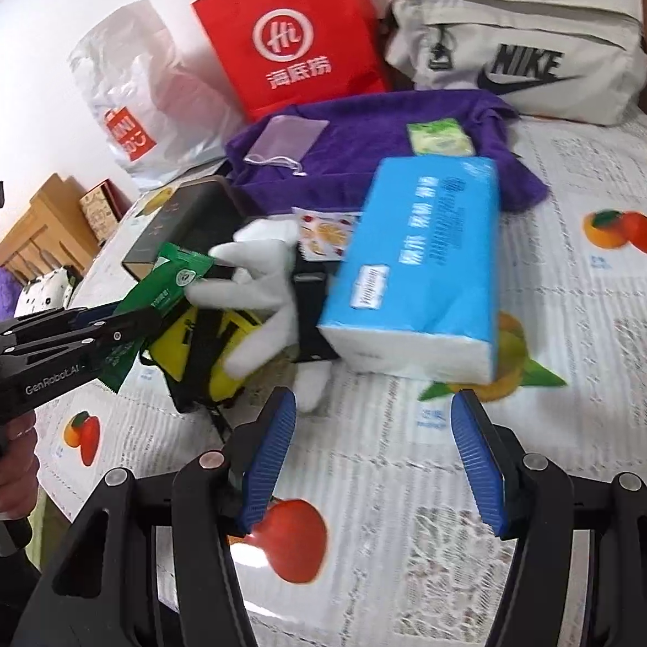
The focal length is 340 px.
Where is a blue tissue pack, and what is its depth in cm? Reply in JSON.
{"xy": [410, 302], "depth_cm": 16.6}
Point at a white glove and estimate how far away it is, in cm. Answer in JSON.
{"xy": [263, 255], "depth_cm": 23.7}
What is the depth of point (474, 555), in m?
0.135
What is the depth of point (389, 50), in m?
0.381
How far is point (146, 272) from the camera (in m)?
0.270
